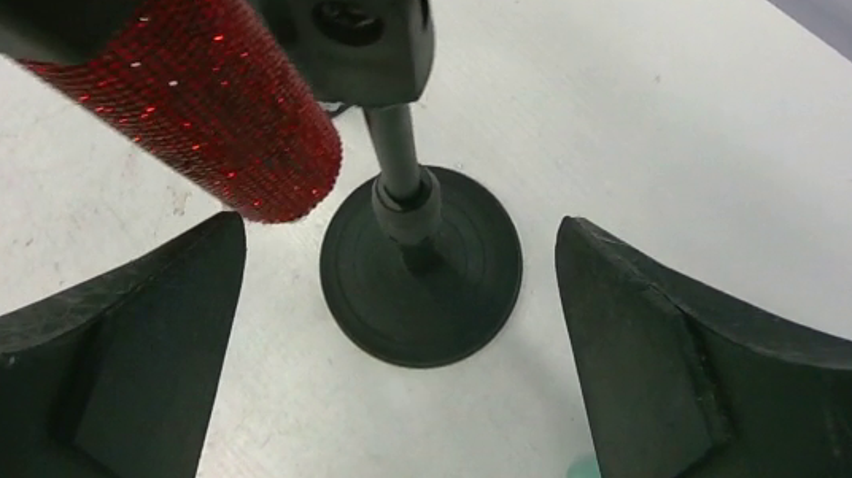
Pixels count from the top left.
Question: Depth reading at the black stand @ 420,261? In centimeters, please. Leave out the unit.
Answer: 31.6

